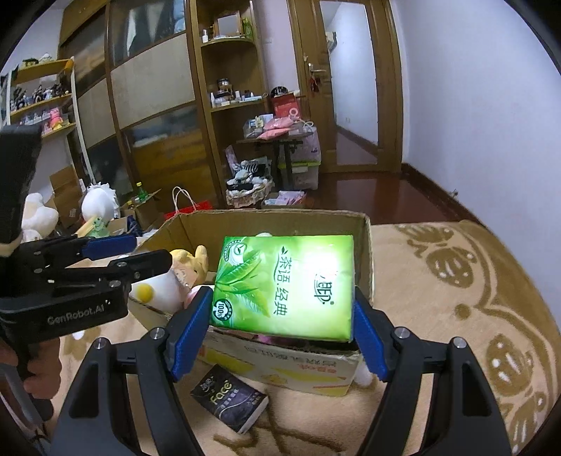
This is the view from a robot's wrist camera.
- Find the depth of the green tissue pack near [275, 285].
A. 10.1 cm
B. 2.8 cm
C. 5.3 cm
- A. 10.1 cm
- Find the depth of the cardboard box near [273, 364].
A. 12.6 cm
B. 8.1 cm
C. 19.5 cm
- A. 12.6 cm
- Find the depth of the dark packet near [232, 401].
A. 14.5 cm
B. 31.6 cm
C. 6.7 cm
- A. 14.5 cm
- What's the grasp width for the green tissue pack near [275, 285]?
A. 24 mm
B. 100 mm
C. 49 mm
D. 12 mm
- C. 49 mm
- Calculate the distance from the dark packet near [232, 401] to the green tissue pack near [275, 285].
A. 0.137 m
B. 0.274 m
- A. 0.137 m
